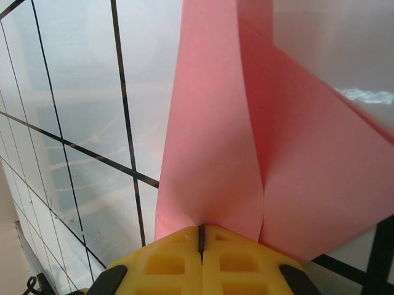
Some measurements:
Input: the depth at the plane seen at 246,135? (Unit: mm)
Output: 69
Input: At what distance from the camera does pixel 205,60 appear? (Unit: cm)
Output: 7.1
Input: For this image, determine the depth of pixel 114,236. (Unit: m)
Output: 0.163
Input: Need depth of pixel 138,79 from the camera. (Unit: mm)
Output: 100
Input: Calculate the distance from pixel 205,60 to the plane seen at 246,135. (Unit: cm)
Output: 2.5
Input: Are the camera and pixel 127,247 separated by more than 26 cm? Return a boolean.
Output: False
